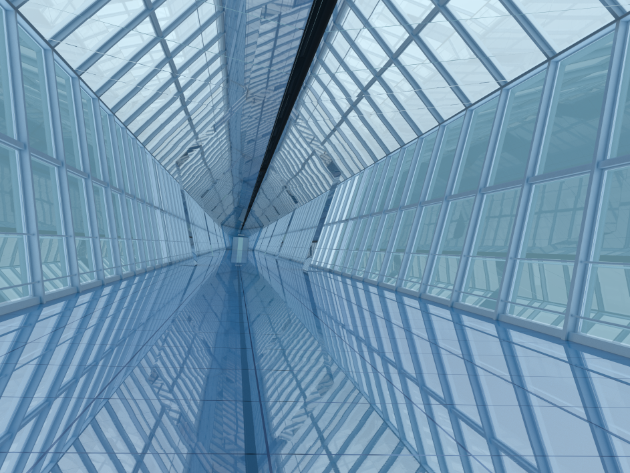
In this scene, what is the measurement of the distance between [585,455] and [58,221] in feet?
77.3

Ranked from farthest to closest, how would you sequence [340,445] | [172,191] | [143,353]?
[172,191] → [143,353] → [340,445]

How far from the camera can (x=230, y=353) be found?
569cm

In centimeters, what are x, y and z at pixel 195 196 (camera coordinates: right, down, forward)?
(-908, -304, 4410)

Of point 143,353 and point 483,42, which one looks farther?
point 483,42

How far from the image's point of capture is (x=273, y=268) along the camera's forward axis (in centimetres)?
2625

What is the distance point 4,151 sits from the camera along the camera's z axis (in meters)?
27.3

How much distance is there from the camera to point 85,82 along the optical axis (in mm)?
13144

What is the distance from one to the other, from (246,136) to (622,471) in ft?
42.1

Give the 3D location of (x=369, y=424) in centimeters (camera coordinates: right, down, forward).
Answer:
(31, 102, 369)

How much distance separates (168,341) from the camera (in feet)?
20.2

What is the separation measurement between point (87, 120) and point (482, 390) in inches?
1067

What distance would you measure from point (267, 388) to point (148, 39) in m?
6.30

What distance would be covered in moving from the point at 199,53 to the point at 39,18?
2.86 metres

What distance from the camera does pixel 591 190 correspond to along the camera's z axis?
7.81 metres

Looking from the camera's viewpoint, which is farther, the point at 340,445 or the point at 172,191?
the point at 172,191

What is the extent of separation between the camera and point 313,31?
23.1 ft

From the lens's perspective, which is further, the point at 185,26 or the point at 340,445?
the point at 185,26

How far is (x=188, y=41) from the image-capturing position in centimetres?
827

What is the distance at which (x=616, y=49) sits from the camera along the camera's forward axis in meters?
7.96

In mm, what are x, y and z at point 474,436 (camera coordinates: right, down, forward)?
(876, 1041, 3563)

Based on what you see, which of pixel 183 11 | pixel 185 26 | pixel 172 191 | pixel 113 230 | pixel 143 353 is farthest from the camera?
pixel 172 191

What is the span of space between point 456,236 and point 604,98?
23.1 metres
